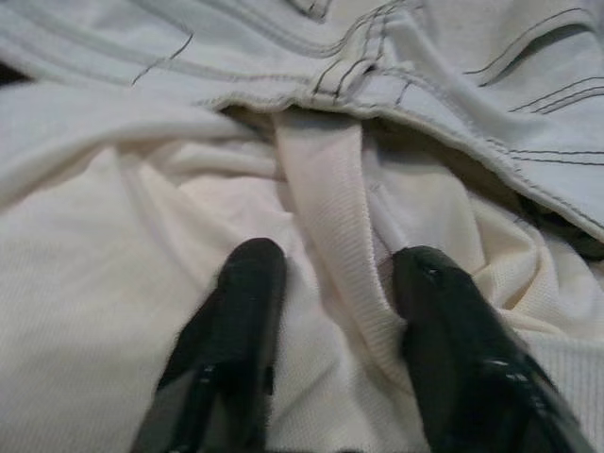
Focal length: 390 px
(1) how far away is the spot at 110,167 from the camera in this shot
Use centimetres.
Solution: It's roughly 10.7 centimetres from the lens.
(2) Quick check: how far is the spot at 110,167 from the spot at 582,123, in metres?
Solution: It's about 0.167 metres.
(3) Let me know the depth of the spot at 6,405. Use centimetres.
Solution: Close to 7.0 centimetres.
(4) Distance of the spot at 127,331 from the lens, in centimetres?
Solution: Roughly 8.0 centimetres from the viewpoint.
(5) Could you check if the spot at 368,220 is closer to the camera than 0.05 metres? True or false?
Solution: False.
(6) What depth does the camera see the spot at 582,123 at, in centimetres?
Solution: About 14.4 centimetres.
